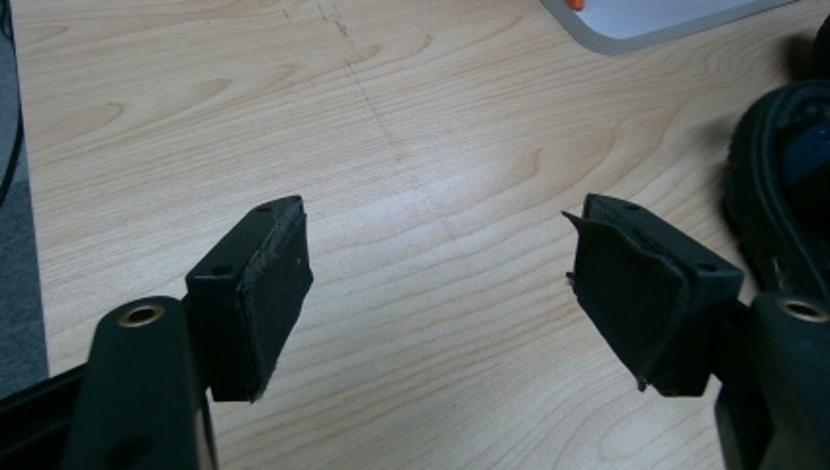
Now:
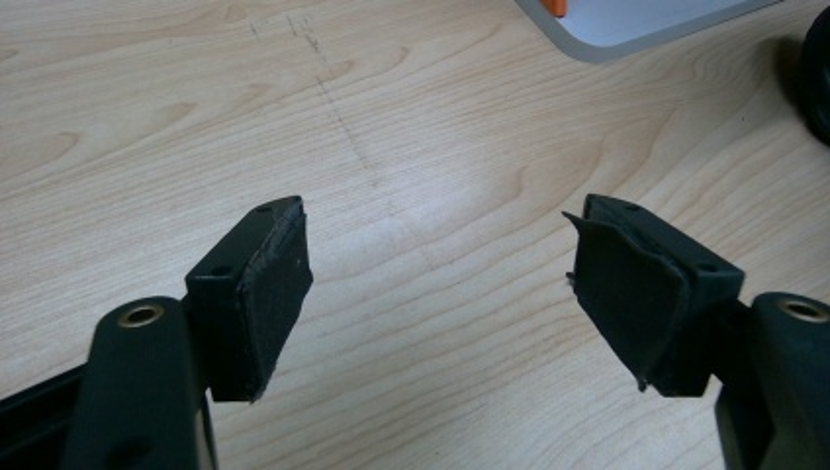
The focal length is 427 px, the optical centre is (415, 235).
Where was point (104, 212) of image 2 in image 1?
[147, 175]
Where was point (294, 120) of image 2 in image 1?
[324, 98]
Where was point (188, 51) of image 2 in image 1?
[225, 32]
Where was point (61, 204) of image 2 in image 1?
[108, 167]
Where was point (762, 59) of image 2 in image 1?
[774, 56]
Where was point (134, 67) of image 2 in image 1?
[174, 45]
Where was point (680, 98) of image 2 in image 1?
[692, 90]
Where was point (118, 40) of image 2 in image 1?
[160, 20]
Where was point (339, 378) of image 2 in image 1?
[364, 334]
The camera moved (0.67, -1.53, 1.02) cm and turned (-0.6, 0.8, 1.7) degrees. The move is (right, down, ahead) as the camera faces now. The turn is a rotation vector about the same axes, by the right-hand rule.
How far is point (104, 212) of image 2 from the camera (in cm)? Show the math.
In image 1: (147, 175)
Lens distortion: small
Corrected for the turn = (147, 175) rotated by (0.6, -0.8, -1.7) degrees = (136, 178)
Shift in y = 178 - 212 = -34 px
Pixels from centre = 178 - 235 = -57 px
Depth = (focal length · move down - pixels from centre · move ahead) / shift = (427 · (-1.53) - (-57) · 1.02) / (-34) = (-653.31 - (-58.14)) / (-34) = -595.17 / (-34) = 17.5 cm
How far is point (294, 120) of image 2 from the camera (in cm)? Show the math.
In image 1: (324, 98)
Lens distortion: small
Corrected for the turn = (324, 98) rotated by (0.6, -0.8, -1.7) degrees = (313, 95)
Shift in y = 95 - 120 = -25 px
Pixels from centre = 95 - 235 = -140 px
Depth = (focal length · move down - pixels from centre · move ahead) / shift = (427 · (-1.53) - (-140) · 1.02) / (-25) = (-653.31 - (-142.8)) / (-25) = -510.51 / (-25) = 20.4 cm
